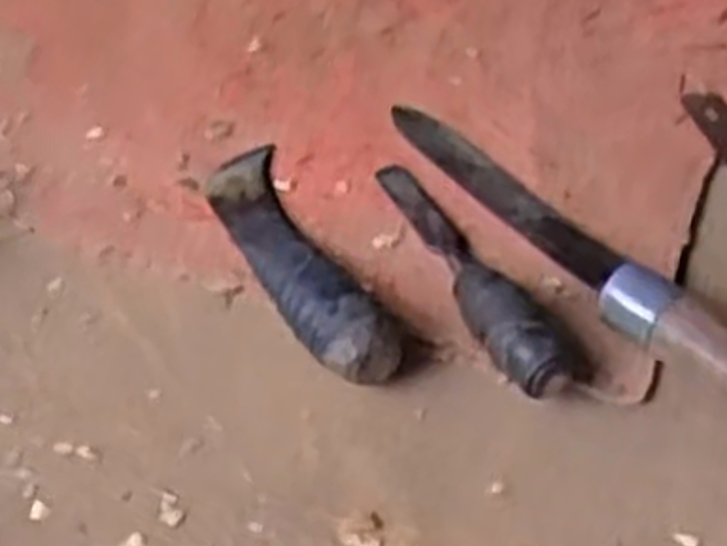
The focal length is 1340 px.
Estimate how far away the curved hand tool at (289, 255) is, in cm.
78.7
